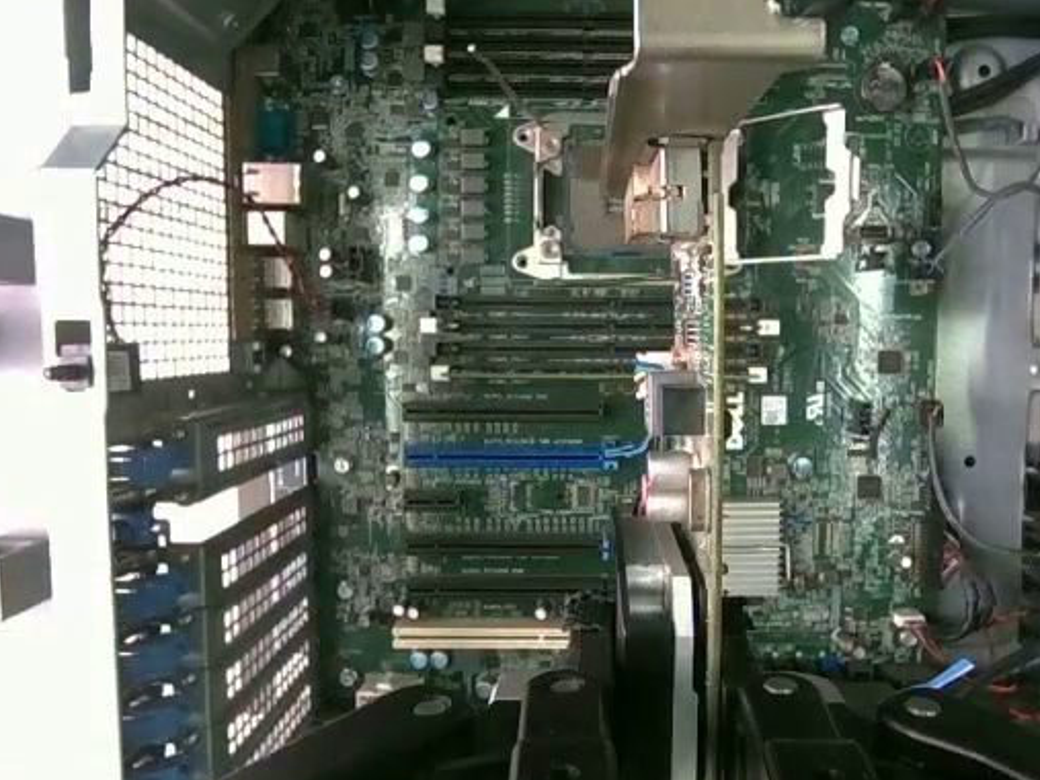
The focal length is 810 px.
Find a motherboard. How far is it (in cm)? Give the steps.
Pixel: (503, 345)
Edge pixels: (271, 347), (932, 347)
Size in the image = 932 - 271 = 661 px
Physical size ≈ 30.0 cm
Depth = focal length · physical size / size in the image = 810 · 30.0 / 661 = 36.8 cm
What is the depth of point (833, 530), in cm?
37.7
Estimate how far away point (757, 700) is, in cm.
10.6
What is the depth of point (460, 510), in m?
0.37
